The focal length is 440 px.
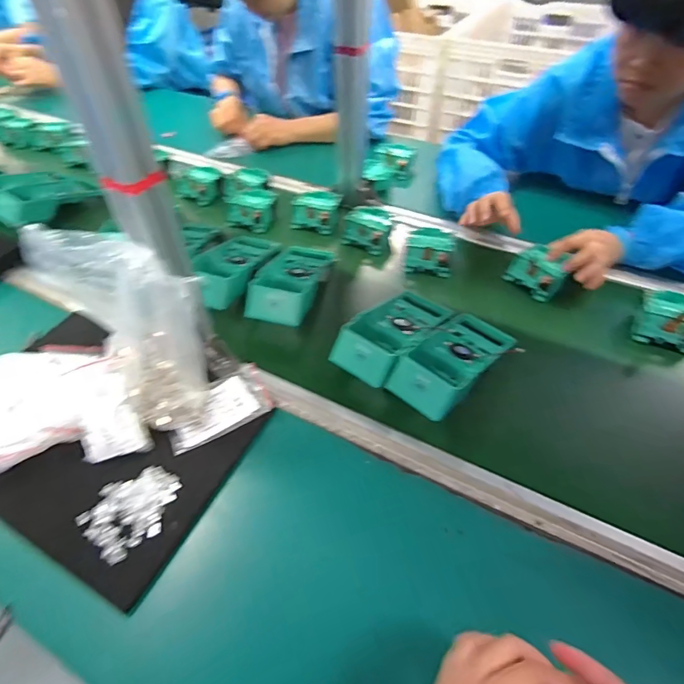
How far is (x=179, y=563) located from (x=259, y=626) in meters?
0.096

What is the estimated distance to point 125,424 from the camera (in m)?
0.477

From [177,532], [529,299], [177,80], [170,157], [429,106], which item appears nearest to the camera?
[177,532]

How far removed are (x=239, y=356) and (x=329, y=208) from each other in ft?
1.082

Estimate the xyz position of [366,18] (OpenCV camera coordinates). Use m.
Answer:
(0.035, -0.469, 0.634)

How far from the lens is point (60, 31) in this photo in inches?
12.05

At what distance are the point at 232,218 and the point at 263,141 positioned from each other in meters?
0.282

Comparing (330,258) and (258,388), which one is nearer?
(258,388)

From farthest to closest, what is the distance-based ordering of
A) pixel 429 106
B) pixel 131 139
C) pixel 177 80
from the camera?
1. pixel 429 106
2. pixel 177 80
3. pixel 131 139

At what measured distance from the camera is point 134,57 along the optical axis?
1.203 meters

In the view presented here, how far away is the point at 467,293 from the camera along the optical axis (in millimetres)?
699

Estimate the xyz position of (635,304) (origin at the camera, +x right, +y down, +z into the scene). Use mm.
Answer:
(408, -53, 620)

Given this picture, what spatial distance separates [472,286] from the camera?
0.698 metres

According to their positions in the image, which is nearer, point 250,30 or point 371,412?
point 371,412

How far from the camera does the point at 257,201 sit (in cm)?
80.7

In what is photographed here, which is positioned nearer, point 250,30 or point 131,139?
point 131,139

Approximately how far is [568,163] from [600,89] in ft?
0.414

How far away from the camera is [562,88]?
75.4 centimetres

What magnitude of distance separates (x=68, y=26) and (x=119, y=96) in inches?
2.02

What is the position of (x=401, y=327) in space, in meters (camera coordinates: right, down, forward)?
(0.083, -0.021, 0.613)

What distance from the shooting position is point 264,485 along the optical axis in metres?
0.475

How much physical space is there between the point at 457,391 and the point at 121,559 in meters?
0.383

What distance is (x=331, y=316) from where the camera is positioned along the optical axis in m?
0.684
